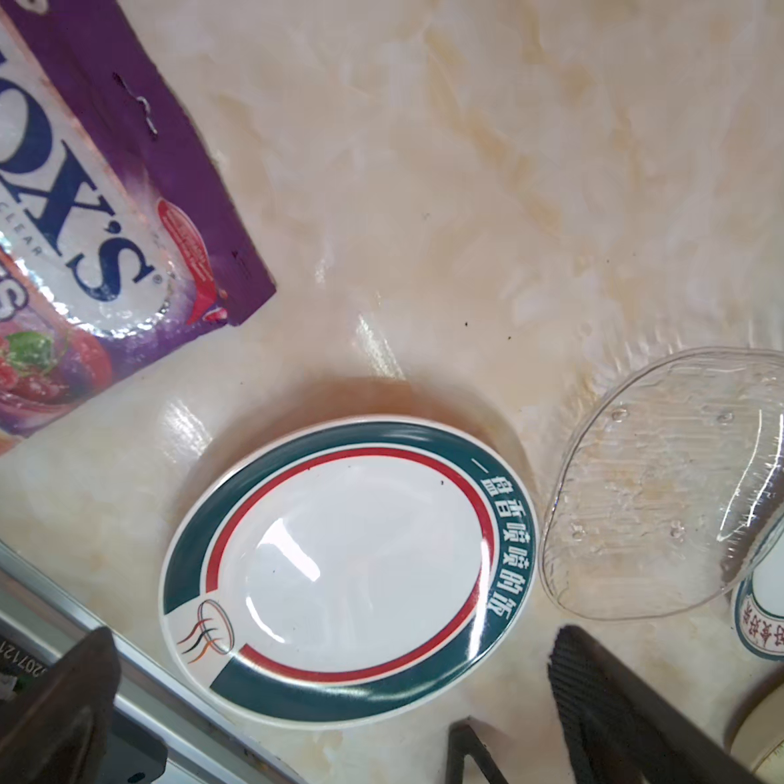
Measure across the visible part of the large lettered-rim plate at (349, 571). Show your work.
Physical span ≈ 17.8 cm
Edges: (171, 651), (526, 492)
Apparent span = √((526 - 171)² + (651 - 492)²) = 389 px
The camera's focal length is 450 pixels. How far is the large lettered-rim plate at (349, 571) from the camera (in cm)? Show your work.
Distance = focal length · physical span / apparent span = 450 · 17.8 / 389 = 20.6 cm
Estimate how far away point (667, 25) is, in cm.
15.7
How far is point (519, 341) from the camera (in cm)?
19.5
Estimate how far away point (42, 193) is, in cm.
12.2
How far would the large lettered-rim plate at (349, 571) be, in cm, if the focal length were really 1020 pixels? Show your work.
Distance = focal length · physical span / apparent span = 1020 · 17.8 / 389 = 46.7 cm
